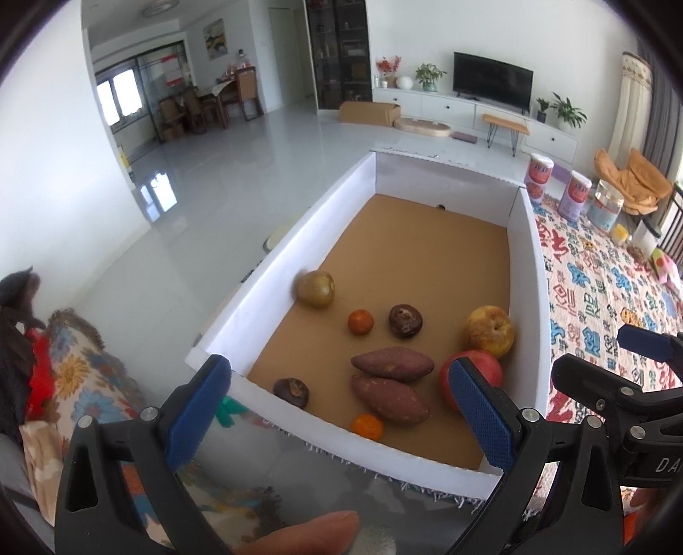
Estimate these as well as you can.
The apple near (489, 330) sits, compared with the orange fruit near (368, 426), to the right in the photo.
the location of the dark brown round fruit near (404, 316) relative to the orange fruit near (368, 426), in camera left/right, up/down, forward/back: 4.9 cm to the right, 9.8 cm up and 7.6 cm forward
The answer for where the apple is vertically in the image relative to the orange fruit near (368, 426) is up.
